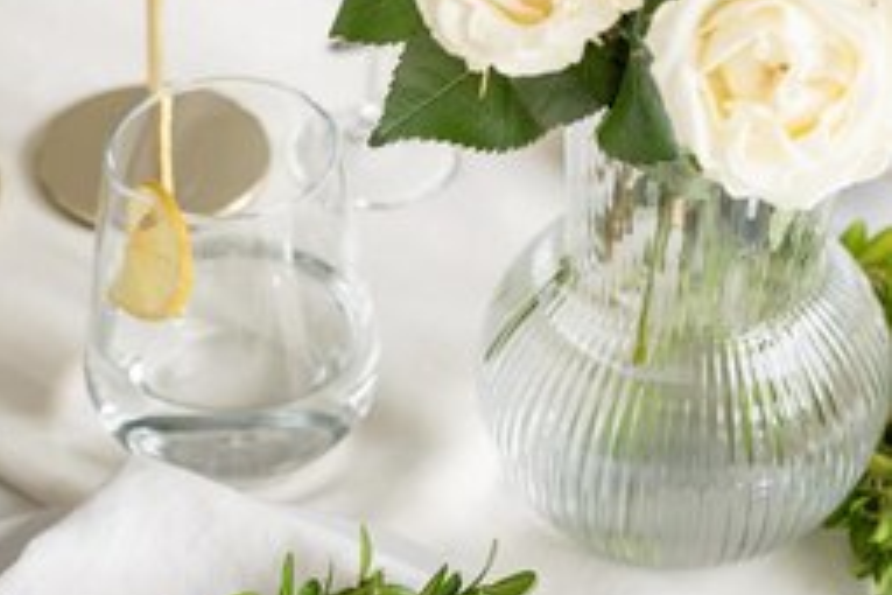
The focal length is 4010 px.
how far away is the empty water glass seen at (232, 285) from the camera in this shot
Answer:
I'd say 118.1cm.
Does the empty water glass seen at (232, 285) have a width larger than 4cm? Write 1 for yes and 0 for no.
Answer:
1
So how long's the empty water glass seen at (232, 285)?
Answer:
Around 11.8cm long.
